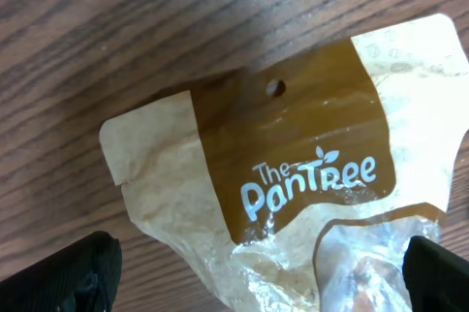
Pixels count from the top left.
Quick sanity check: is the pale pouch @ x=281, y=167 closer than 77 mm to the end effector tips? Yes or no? Yes
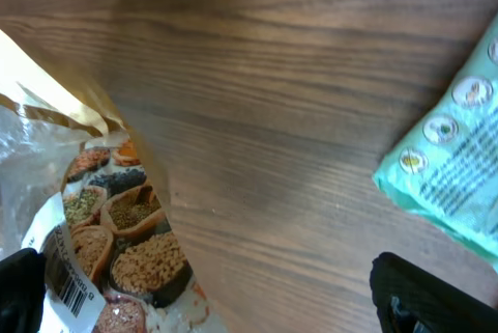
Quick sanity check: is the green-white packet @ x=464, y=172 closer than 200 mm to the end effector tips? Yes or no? Yes
